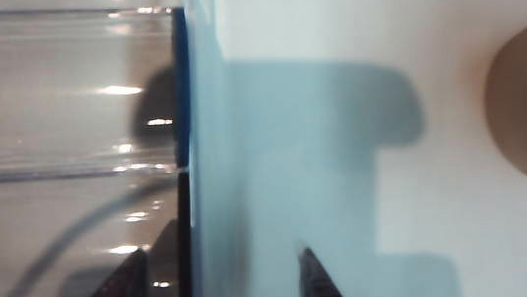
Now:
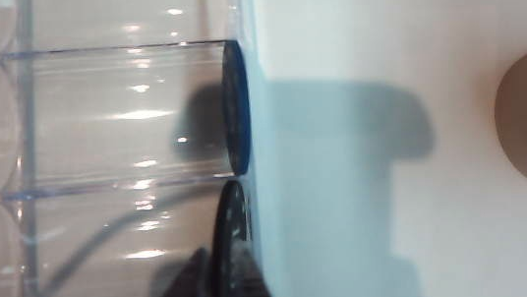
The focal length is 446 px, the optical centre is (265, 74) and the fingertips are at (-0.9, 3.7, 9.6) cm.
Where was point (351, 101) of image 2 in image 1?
[328, 82]
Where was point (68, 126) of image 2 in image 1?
out of view
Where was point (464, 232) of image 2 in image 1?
[454, 226]
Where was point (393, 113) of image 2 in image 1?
[378, 95]
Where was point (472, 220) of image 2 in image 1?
[462, 214]
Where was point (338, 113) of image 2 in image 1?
[313, 95]
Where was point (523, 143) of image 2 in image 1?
[515, 129]
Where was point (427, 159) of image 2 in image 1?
[415, 146]
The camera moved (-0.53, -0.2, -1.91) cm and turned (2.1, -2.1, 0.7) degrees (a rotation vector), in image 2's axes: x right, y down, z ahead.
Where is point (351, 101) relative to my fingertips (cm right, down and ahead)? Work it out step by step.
Match in image 1: (328, 82)
Lens distortion: small
With the camera's turn undone = (328, 82) rotated by (-2.1, 2.1, -0.7) degrees = (345, 98)
Disparity in x = 345 - 351 = -6 px, too small to triangulate
Depth ≈ 15.2 cm
Right of the camera = (x - centre x) * depth / focal length = (351 - 265) * 15.2 / 446 = 2.9 cm
Down from the camera = (y - centre y) * depth / focal length = (101 - 74) * 15.2 / 446 = 0.9 cm
Offset = (right, down, depth) - fingertips = (2.9, 0.9, 15.2) - (-0.9, 3.7, 9.6) = (3.8, -2.8, 5.6) cm
Between the fingers? no
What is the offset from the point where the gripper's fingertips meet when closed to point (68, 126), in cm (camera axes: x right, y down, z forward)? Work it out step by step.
Match in image 1: out of view, so can't triangulate
Depth ≈ 14.3 cm
Right of the camera = (x - centre x) * depth / focal length = (68 - 265) * 14.3 / 446 = -6.3 cm
Down from the camera = (y - centre y) * depth / focal length = (126 - 74) * 14.3 / 446 = 1.7 cm
Offset = (right, down, depth) - fingertips = (-6.3, 1.7, 14.3) - (-0.9, 3.7, 9.6) = (-5.4, -2.0, 4.7) cm
Between the fingers? no
